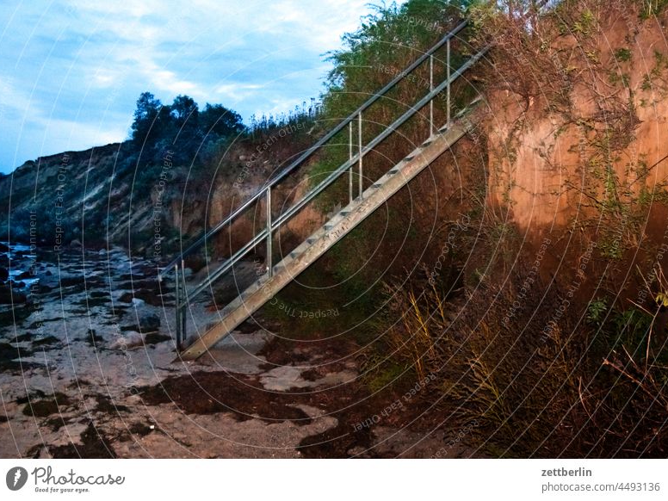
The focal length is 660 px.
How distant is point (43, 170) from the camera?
33199 millimetres

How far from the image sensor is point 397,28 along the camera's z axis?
978cm

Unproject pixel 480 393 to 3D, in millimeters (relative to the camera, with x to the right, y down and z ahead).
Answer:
(1274, 1244, 5740)

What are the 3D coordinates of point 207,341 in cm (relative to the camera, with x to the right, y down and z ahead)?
(-171, 122, 890)

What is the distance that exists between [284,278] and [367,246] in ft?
5.17

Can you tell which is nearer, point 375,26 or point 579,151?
point 579,151

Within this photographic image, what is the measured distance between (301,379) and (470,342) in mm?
2794

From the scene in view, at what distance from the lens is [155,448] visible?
6.26 metres

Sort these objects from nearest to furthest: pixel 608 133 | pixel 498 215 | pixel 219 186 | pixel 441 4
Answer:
pixel 608 133, pixel 498 215, pixel 441 4, pixel 219 186

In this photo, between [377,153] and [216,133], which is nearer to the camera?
[377,153]

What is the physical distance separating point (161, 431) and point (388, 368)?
8.55 ft

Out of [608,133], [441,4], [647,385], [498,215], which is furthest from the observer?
[441,4]

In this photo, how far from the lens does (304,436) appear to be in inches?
256

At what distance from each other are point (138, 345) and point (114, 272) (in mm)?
7929

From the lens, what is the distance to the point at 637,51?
5.84 m

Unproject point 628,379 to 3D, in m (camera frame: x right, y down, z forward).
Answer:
(2.15, 0.94, 4.83)

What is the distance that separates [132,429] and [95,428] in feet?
1.24

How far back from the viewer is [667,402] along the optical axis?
14.5ft

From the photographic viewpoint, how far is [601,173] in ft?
19.7

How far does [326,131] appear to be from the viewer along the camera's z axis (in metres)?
12.7

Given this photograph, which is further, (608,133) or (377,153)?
(377,153)

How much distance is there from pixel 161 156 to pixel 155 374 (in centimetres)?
1499

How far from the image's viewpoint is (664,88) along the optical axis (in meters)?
5.64
